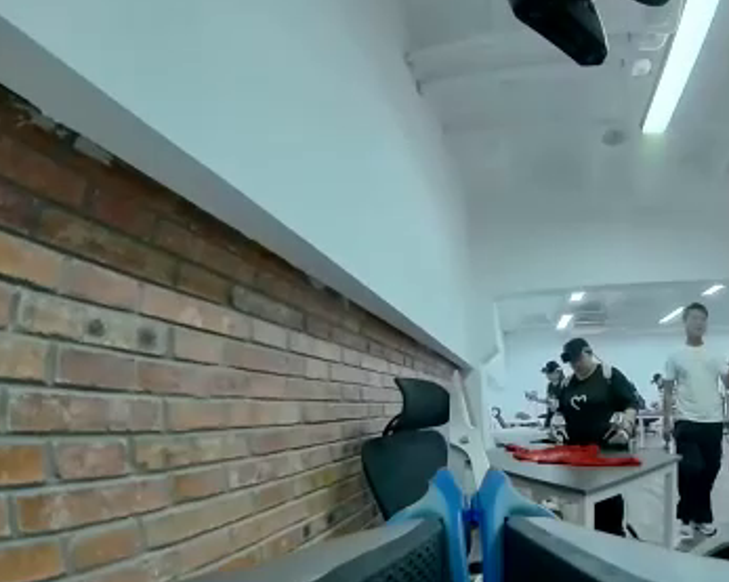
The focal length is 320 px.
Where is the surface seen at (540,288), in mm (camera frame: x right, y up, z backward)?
(1602, 78, -2668)

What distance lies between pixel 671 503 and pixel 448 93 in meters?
2.982

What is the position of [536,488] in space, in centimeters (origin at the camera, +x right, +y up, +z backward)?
(67.7, -81.3, -100.6)

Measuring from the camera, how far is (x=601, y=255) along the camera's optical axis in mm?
2490

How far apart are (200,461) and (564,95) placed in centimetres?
284.1

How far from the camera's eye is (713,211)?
206.0cm

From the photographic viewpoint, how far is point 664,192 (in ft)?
7.712

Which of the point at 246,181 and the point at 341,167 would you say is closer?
the point at 246,181

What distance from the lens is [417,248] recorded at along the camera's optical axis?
4.830ft

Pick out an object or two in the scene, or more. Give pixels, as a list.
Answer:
- blue handles (471, 557)

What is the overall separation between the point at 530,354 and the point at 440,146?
3457 mm

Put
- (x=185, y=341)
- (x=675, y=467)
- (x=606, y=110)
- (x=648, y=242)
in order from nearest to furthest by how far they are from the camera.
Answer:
(x=185, y=341) → (x=675, y=467) → (x=606, y=110) → (x=648, y=242)

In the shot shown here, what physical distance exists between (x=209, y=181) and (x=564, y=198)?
10.574 feet

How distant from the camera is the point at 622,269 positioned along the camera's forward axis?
236.2 centimetres

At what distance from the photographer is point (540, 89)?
197.9 cm

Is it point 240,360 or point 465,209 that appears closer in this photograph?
point 240,360

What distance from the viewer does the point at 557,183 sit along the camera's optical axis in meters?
2.843

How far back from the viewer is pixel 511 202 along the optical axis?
2.995 meters
